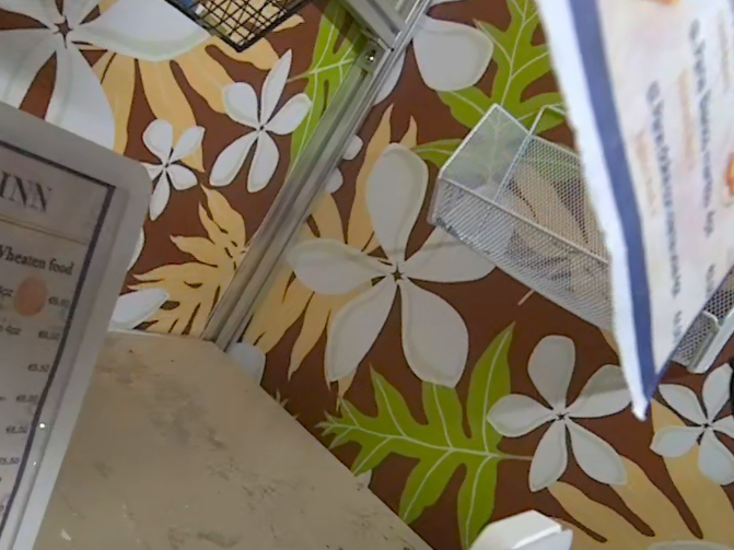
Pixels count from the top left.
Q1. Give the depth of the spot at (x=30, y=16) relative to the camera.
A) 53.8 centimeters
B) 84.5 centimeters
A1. A

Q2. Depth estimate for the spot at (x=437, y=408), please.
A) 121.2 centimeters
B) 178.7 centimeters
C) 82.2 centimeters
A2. C

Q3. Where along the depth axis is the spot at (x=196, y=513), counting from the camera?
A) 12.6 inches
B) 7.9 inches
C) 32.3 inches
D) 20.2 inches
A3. D

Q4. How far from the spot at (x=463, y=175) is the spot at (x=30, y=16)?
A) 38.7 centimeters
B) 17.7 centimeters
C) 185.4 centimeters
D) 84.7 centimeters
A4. A

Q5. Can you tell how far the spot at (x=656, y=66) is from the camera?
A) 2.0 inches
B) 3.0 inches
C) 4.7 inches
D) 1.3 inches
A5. C

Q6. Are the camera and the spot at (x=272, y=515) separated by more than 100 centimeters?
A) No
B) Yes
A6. A

